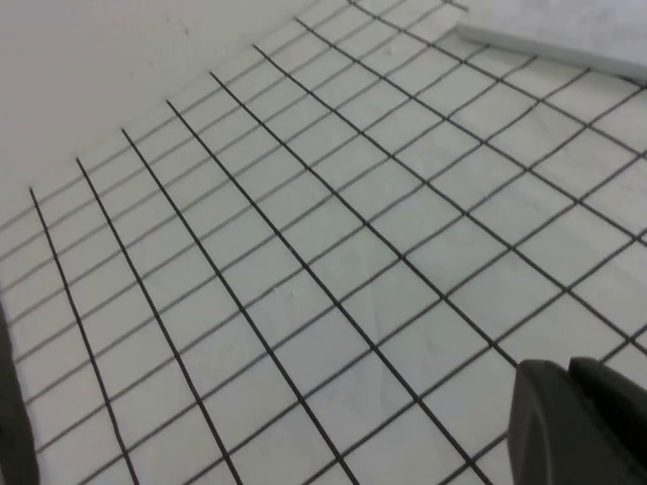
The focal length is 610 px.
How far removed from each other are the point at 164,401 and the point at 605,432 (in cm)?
31.5

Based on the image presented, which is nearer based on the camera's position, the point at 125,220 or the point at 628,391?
the point at 628,391

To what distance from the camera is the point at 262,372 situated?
353 millimetres

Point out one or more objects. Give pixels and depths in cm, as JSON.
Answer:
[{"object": "black-checked white cloth", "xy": [304, 254], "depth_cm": 39.9}]

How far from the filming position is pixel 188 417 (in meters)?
0.350

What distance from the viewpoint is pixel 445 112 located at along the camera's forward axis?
1.444 ft

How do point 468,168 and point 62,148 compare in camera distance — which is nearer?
point 468,168

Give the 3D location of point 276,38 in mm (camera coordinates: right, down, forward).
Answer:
(-40, -199, 577)

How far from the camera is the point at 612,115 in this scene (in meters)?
0.388

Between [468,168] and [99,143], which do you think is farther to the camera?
[99,143]

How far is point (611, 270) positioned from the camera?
0.323m

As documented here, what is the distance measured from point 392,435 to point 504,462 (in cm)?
5.4

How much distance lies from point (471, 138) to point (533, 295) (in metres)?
0.133

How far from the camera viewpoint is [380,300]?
358 millimetres

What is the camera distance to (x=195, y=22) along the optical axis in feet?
1.790

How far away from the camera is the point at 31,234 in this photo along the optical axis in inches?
20.02

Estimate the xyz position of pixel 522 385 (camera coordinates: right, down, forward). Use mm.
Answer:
(36, 24, 108)

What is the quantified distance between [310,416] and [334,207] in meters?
0.150
